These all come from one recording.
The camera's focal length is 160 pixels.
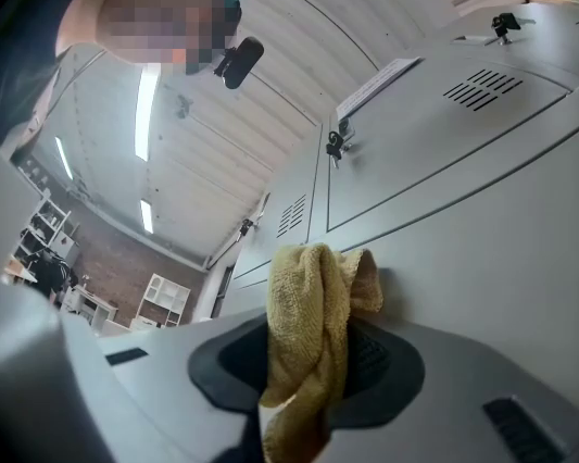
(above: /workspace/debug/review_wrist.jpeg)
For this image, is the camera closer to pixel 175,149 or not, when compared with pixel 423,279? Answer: no
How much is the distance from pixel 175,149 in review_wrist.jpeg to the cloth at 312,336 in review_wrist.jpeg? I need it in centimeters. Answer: ~247.9 cm
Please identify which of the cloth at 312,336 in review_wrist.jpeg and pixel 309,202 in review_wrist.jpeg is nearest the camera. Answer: the cloth at 312,336 in review_wrist.jpeg
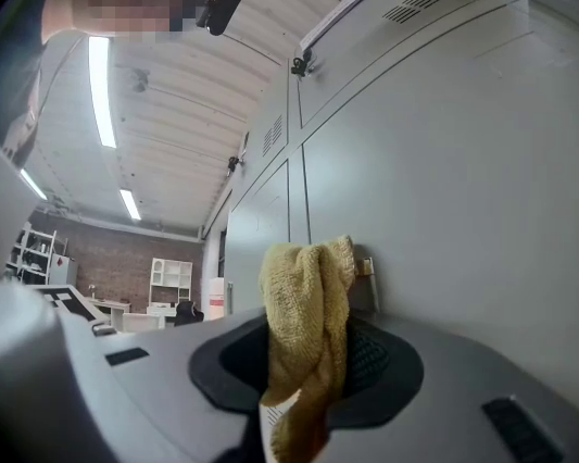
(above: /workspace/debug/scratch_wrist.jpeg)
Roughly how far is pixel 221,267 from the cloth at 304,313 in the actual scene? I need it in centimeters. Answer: ~382.3 cm
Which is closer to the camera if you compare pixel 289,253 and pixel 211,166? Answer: pixel 289,253
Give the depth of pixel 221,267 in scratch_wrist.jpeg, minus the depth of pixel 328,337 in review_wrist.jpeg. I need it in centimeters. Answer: 342.6 cm
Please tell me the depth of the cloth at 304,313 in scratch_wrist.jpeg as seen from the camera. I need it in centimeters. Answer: ~7.1 cm
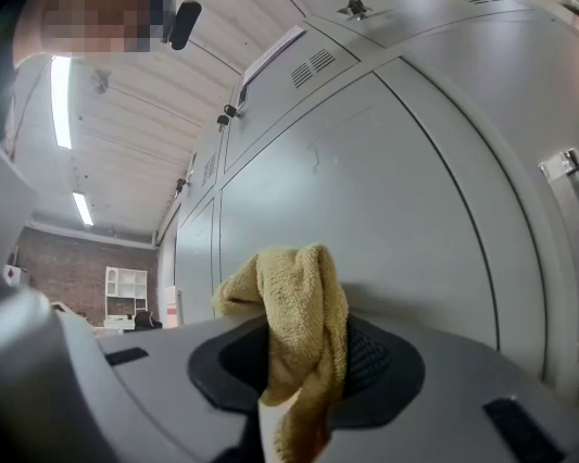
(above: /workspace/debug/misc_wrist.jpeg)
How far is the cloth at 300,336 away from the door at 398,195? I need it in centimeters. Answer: ~9.9 cm
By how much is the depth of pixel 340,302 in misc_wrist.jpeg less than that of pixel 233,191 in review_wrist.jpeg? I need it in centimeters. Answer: 213.4 cm
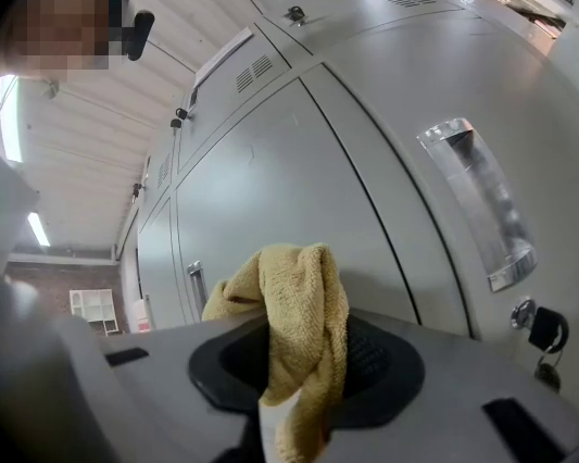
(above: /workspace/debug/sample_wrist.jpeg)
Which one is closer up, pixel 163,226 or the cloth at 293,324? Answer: the cloth at 293,324
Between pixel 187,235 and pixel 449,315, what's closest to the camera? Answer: pixel 449,315
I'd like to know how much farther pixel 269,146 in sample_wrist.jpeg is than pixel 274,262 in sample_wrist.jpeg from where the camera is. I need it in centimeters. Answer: ~6.7 cm
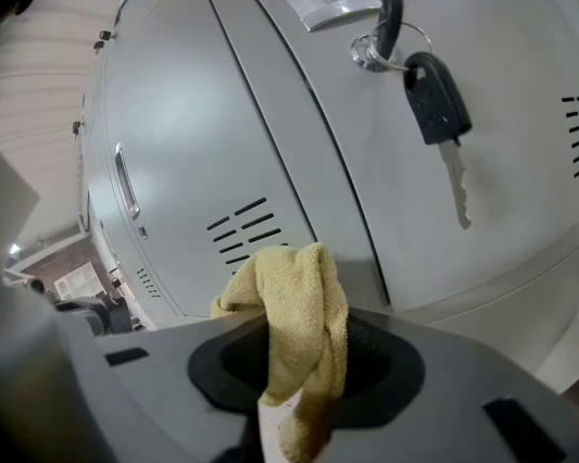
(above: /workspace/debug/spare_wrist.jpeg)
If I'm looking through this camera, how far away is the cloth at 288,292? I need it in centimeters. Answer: ~7.6 cm
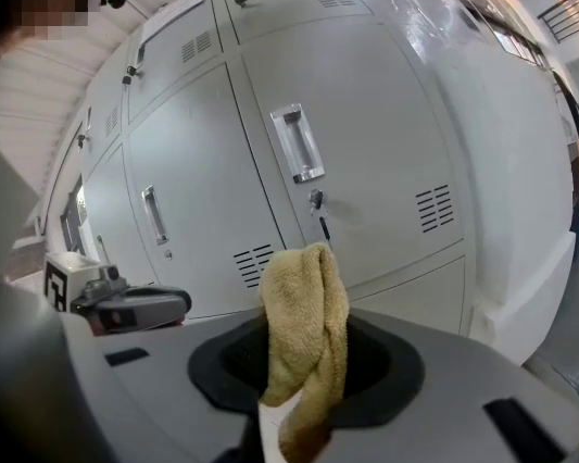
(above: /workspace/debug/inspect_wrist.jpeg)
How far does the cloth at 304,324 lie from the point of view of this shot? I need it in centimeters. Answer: ~7.4 cm
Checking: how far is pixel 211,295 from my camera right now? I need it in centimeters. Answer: ~28.3 cm
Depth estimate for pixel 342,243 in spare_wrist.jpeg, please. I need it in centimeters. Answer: ~9.3 cm
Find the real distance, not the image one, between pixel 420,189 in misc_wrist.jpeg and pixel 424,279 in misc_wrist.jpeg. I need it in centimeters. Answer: ~5.2 cm
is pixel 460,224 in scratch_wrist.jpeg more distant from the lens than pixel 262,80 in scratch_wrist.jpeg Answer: no
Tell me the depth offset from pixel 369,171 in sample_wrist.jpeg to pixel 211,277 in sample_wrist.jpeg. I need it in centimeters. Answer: ~8.4 cm
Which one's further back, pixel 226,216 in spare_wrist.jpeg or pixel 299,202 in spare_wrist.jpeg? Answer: pixel 226,216 in spare_wrist.jpeg
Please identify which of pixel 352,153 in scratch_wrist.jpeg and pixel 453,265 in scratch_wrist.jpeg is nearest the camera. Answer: pixel 453,265 in scratch_wrist.jpeg
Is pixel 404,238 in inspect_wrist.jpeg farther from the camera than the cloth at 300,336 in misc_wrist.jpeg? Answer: yes
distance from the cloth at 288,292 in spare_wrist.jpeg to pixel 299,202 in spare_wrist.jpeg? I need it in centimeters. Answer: ~5.1 cm
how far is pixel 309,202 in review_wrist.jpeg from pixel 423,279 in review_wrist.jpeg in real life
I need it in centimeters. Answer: ~18.5 cm
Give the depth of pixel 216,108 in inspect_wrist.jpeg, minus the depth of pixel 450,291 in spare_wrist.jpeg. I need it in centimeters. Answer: 12.9 cm
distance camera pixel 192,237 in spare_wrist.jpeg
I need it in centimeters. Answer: ~14.6 cm
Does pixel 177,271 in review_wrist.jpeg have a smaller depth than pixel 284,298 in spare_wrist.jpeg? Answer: no
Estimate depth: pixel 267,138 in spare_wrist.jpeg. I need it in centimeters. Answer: ~8.8 cm
